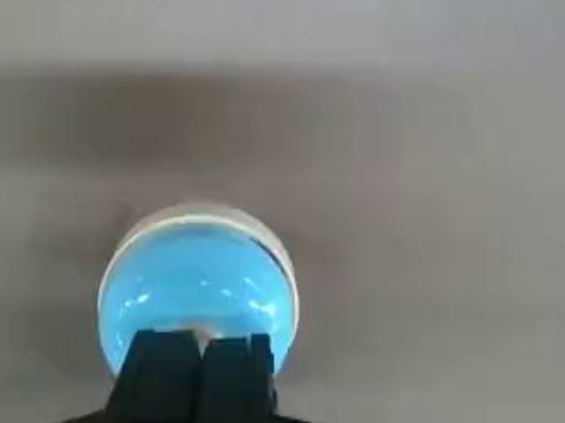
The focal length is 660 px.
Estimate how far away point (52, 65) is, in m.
0.20
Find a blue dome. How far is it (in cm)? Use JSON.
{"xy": [197, 291], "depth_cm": 18.3}
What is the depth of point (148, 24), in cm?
19.6
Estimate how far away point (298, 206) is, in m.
0.21
